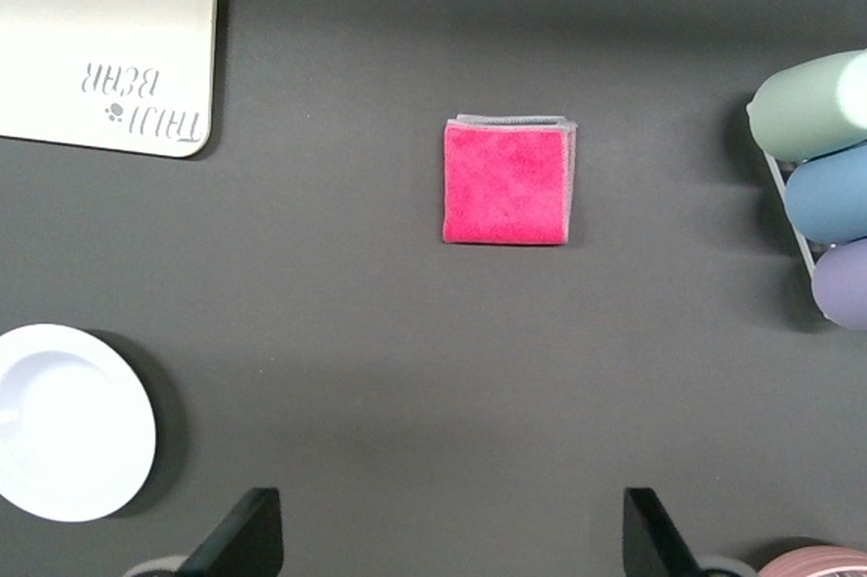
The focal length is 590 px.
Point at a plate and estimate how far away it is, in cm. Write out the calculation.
Pixel: (74, 431)
Edges: (73, 330), (73, 520)
Size in pixels = 520 - 330 = 190 px
True size ≈ 21.3 cm
Distance = focal length · true size / size in pixels = 590 · 21.3 / 190 = 66.1 cm
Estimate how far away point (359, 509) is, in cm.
63.6
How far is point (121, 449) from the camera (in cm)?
63.5
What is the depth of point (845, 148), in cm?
43.5
